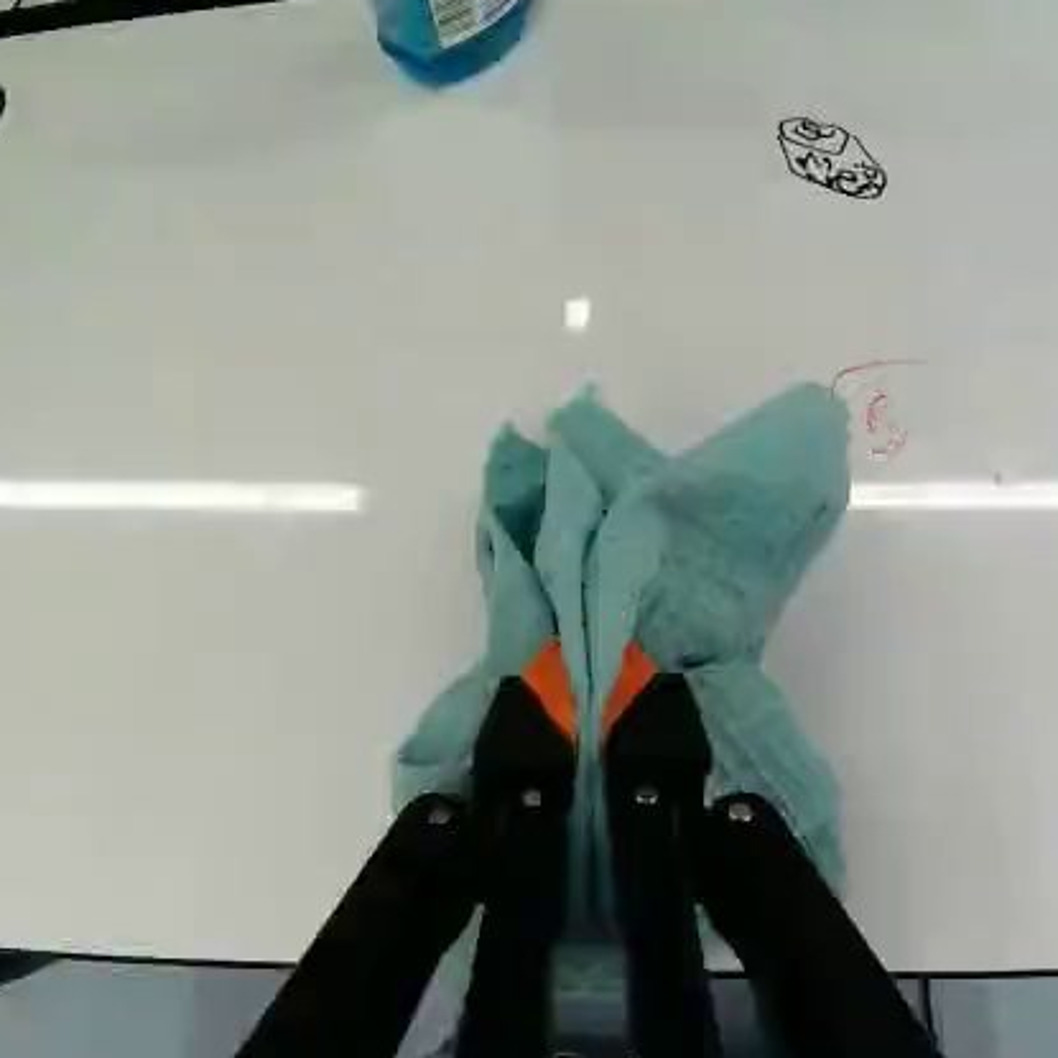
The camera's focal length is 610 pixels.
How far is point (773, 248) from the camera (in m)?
0.330
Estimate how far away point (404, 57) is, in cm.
37.6
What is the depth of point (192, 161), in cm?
38.2
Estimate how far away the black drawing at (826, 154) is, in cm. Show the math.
Real span ≈ 7.1 cm
Edge pixels: (779, 131), (886, 185)
Span in pixels = √((886 − 779)² + (185 − 131)²) = 120 px
Depth = focal length × real span ÷ span in pixels = 610 × 7.1 ÷ 120 = 36.1 cm
